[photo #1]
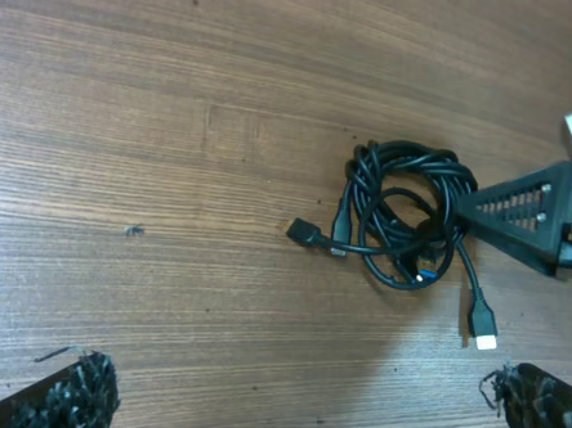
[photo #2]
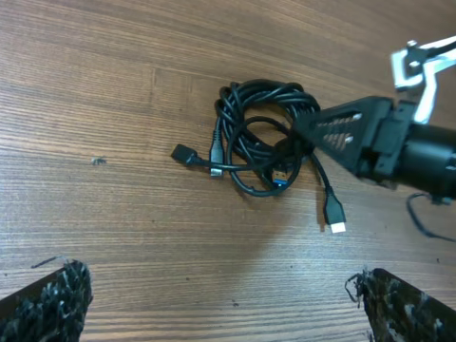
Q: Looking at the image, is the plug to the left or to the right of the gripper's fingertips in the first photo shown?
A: right
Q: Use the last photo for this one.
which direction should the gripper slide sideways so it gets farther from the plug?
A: left
